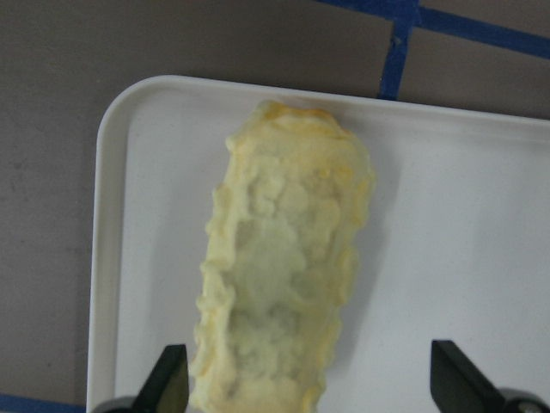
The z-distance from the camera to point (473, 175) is 8 in.
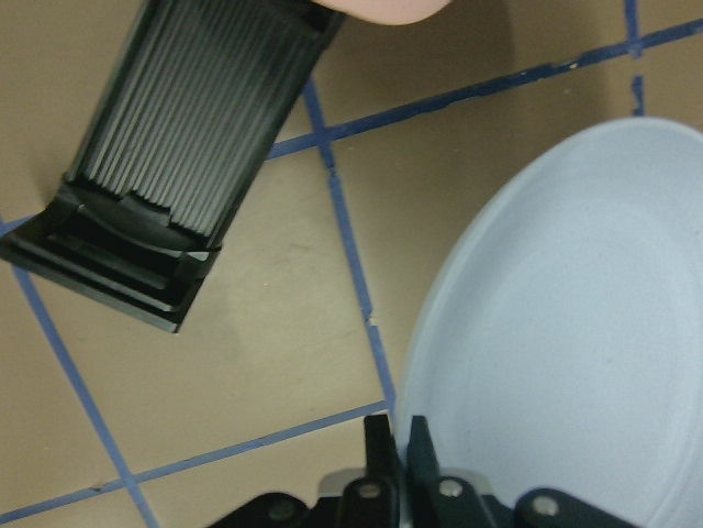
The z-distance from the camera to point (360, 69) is 14 in.
